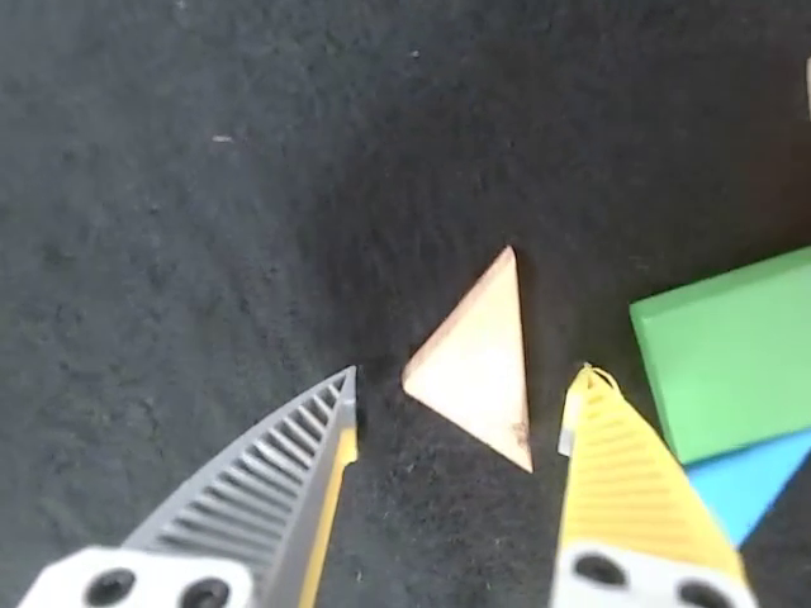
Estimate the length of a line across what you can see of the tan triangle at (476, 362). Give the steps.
True size ≈ 2.4 cm
Edge pixels: (404, 368), (524, 359)
Apparent size = sqrt((524 - 404)^2 + (368 - 359)^2) = 120 px
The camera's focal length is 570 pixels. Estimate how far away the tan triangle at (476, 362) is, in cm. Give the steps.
Depth = focal length * true size / apparent size = 570 * 2.4 / 120 = 11.4 cm
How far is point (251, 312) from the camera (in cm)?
11.5
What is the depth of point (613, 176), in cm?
10.3
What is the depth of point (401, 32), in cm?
9.5
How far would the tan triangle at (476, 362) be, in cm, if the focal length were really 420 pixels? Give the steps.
Depth = focal length * true size / apparent size = 420 * 2.4 / 120 = 8.4 cm
